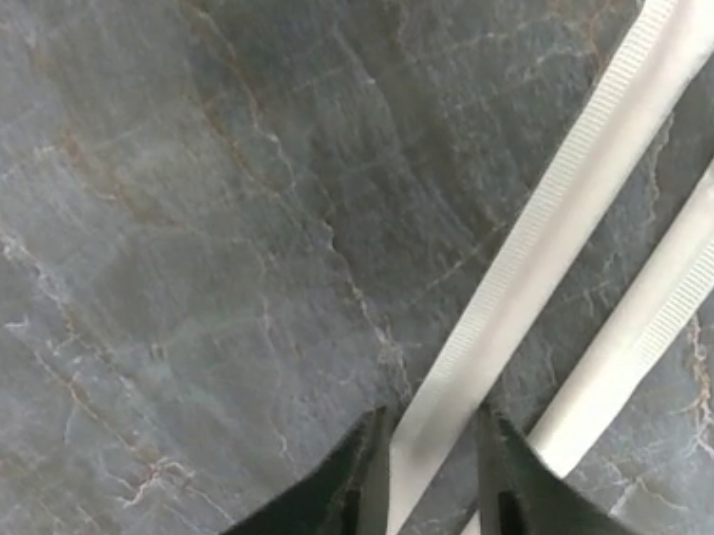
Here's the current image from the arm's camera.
In camera coordinates, the surface at column 667, row 317 has a depth of 0.13 m.
The vector from the surface at column 361, row 477 to the desk seen at column 111, row 251 has a length of 0.07 m.
The desk seen at column 111, row 251 appears at a camera distance of 0.15 m.
In this image, the depth of the surface at column 483, row 315 is roughly 0.14 m.
The surface at column 223, row 211 lies at roughly 0.14 m from the camera.
The straight-line distance between the surface at column 223, row 211 and the surface at column 642, row 38 is 0.08 m.
The range from the camera to the surface at column 361, row 477 is 0.10 m.
The surface at column 483, row 315 and the surface at column 395, row 21 sit about 0.05 m from each other.
